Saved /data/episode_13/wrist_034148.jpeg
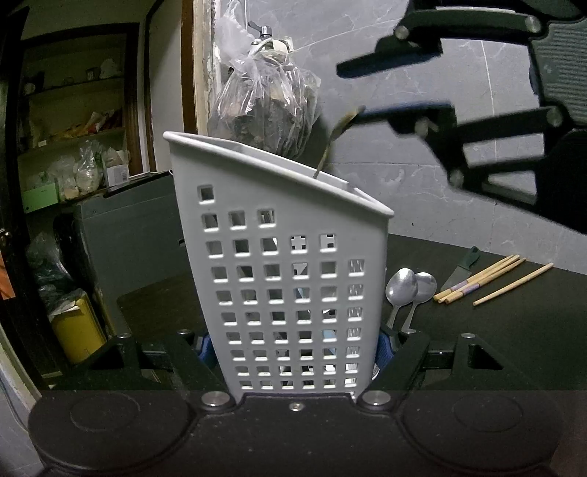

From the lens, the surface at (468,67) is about 315 mm away.
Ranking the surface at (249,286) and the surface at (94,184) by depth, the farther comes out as the surface at (94,184).
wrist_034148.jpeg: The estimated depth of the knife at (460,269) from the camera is 340 mm.
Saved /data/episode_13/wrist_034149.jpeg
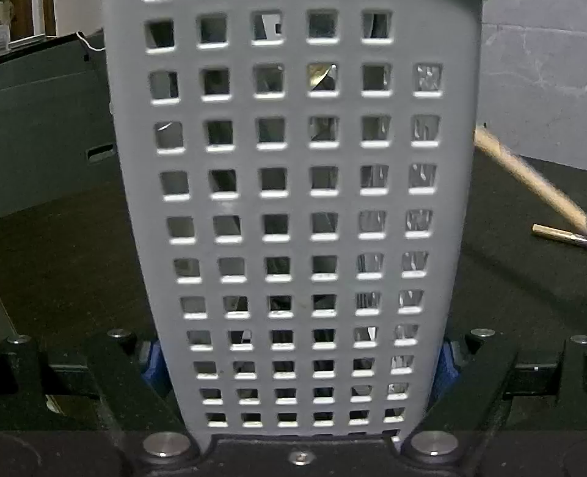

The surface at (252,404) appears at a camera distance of 109 mm.
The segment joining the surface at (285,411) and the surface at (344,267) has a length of 44 mm.
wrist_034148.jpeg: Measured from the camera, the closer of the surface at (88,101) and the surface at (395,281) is the surface at (395,281).
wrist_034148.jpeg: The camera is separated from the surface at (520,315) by 223 mm.
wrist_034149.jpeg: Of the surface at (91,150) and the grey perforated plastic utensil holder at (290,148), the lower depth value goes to the grey perforated plastic utensil holder at (290,148).
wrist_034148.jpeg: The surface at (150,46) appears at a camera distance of 1201 mm.
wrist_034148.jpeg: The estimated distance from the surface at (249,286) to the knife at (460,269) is 349 mm.
